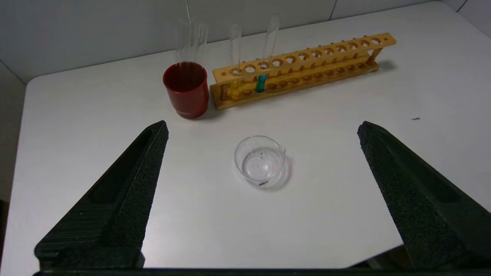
estimated width of the dark red opaque cup at (185, 76) - 0.072 m.
the dark red opaque cup at (185, 76) len - 0.107 m.
